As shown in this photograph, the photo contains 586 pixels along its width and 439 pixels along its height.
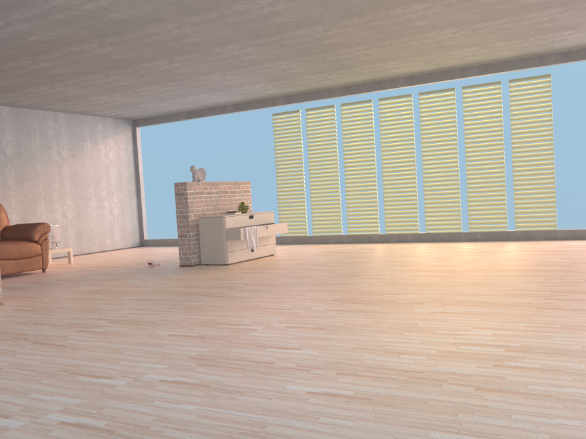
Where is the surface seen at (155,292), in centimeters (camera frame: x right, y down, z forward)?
(-126, 66, 547)

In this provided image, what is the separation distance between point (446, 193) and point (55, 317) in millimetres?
5981

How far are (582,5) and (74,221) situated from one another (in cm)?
832

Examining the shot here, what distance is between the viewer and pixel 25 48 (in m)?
6.19

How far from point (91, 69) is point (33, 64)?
2.20 feet

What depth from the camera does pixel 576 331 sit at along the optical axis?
3089mm

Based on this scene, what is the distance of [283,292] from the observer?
501cm

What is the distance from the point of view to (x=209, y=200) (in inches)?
307

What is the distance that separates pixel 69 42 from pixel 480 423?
5560mm

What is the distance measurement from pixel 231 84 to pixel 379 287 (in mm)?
4771

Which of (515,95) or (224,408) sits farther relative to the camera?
(515,95)

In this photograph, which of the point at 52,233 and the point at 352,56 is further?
the point at 52,233

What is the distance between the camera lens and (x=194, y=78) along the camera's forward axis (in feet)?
26.6

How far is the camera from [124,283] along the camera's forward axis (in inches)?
246

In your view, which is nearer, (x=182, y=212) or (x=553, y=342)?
(x=553, y=342)

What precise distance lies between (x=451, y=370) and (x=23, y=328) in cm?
296

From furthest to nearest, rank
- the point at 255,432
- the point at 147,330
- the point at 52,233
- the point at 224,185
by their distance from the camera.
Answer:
the point at 52,233
the point at 224,185
the point at 147,330
the point at 255,432

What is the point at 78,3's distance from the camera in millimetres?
4912

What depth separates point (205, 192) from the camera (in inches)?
305

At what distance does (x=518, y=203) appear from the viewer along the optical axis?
8.26 m

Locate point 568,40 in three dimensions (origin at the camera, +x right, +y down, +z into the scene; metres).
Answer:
(3.32, -2.16, 7.22)

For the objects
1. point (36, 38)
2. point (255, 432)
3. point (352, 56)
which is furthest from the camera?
point (352, 56)

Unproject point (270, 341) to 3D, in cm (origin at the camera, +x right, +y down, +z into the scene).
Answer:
(-13, 67, 330)
